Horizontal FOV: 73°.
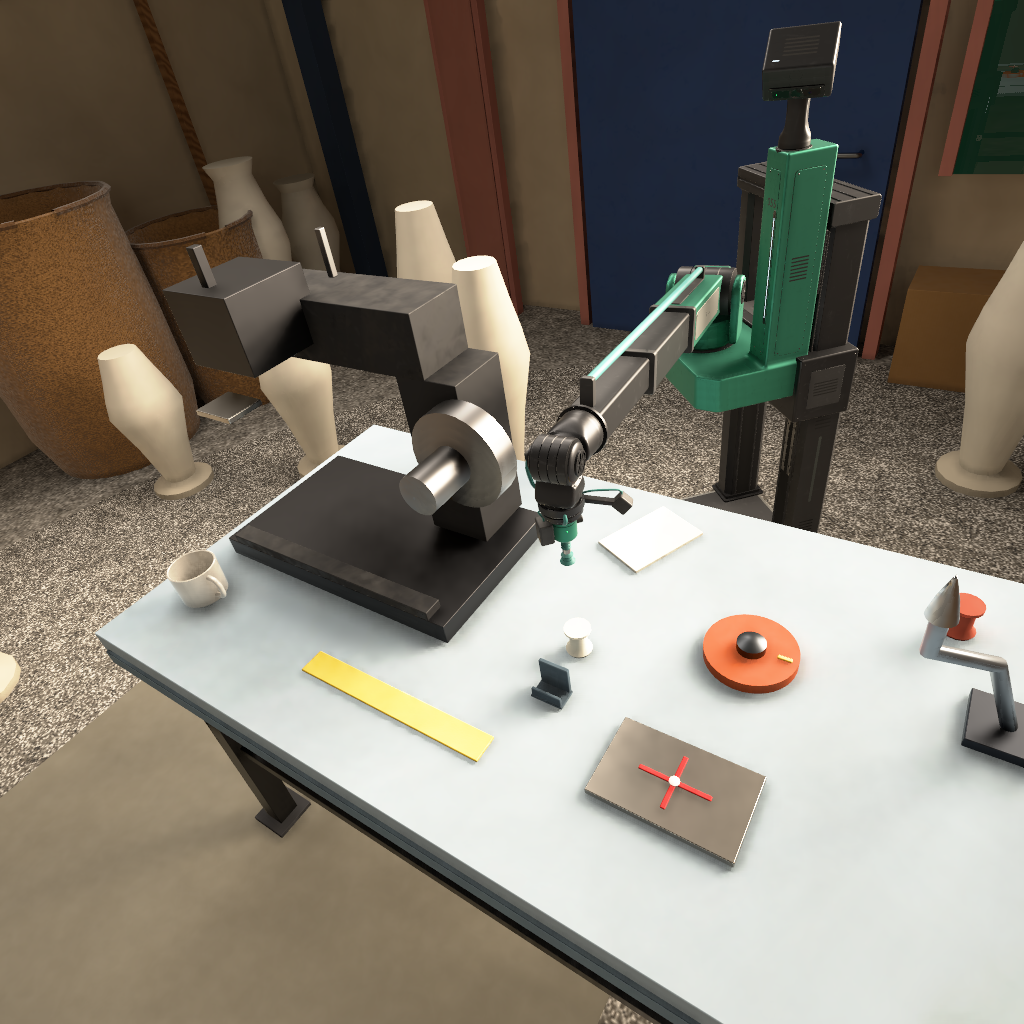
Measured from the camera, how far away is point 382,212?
4823 mm

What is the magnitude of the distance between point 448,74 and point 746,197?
2.736 m

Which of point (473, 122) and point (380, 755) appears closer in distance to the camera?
point (380, 755)

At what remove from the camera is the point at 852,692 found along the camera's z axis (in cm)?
107.5

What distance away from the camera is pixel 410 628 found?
1311 mm

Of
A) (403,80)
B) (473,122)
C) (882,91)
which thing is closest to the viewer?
(882,91)

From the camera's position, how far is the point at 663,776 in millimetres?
991

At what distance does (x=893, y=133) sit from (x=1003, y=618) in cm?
255.3

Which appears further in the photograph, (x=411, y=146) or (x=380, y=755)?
(x=411, y=146)

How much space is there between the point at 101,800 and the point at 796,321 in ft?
7.543

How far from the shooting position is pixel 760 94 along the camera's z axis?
9.895 feet

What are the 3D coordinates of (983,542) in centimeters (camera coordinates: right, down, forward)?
(162.0, 10.5, 235.0)

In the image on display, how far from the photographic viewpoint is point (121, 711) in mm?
2266

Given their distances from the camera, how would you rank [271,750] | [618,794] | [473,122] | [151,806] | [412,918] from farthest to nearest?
[473,122]
[151,806]
[412,918]
[271,750]
[618,794]

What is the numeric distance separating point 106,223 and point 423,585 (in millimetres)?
2842

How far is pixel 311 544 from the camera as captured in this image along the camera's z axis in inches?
58.52

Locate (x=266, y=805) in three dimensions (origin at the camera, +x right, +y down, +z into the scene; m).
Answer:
(-0.654, 0.782, 1.823)

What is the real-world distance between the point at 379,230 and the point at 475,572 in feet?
14.029

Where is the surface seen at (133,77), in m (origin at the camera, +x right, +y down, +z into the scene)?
(-2.120, -2.434, 3.832)

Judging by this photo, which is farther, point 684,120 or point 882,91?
point 684,120

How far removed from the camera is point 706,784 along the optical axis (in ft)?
3.201

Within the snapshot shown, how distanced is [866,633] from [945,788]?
28.1cm

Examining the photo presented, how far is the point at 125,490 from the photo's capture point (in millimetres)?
3395
